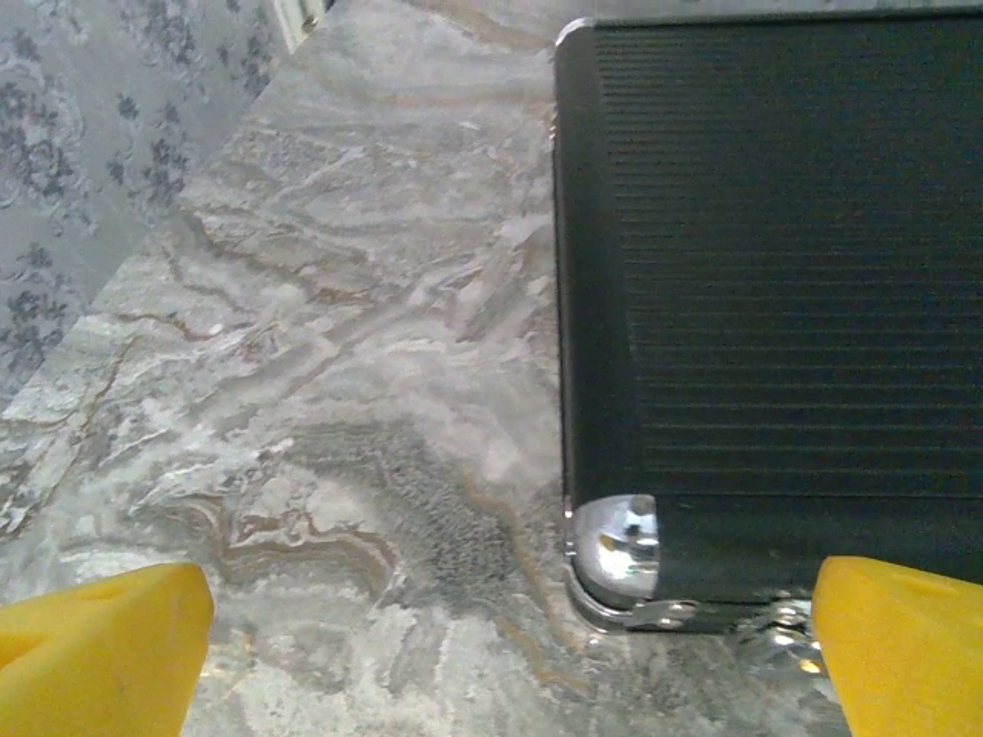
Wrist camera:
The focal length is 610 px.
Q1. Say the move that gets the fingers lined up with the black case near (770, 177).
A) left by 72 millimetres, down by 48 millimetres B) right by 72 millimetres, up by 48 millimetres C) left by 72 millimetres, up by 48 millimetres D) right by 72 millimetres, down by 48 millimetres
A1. B

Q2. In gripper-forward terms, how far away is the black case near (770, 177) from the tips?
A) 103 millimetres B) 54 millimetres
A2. A

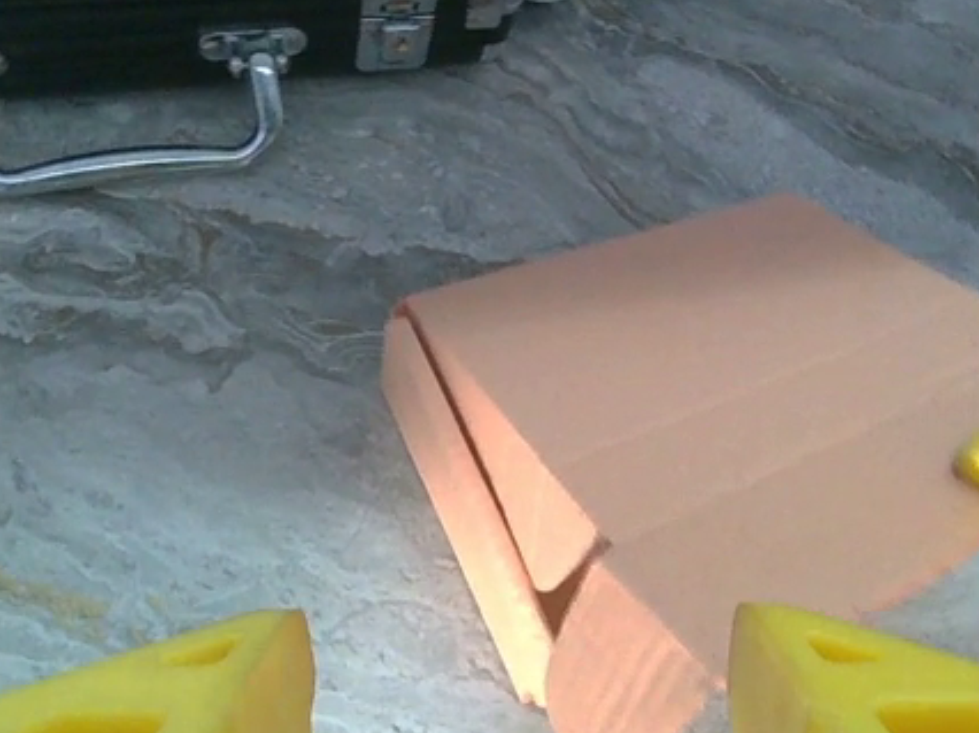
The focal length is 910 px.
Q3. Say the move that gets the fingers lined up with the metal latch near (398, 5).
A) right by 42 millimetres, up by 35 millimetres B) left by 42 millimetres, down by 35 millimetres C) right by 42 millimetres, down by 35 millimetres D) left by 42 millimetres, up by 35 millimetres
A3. D

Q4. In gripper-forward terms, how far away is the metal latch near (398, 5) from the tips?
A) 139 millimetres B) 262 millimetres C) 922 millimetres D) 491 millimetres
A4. B

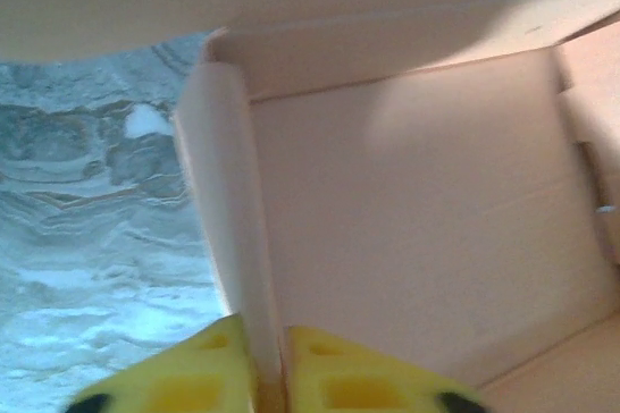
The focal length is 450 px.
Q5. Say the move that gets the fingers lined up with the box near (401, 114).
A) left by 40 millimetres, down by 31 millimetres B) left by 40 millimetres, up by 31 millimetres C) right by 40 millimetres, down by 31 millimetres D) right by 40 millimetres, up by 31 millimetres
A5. D

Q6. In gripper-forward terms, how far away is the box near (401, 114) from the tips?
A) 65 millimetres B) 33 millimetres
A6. A

